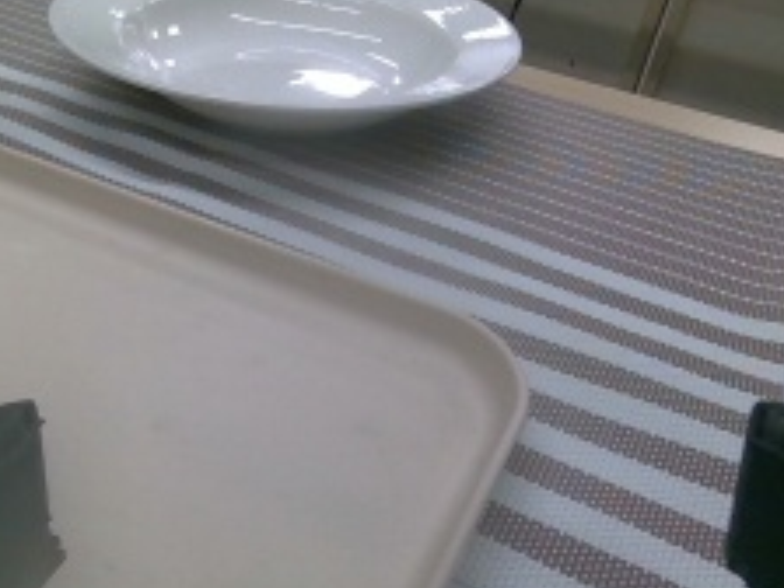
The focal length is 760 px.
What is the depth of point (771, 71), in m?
1.142
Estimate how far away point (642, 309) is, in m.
0.250
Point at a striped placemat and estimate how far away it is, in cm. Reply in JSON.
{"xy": [603, 232], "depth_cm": 28.4}
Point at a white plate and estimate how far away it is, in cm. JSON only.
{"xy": [285, 43], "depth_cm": 38.9}
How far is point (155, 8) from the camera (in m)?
0.375
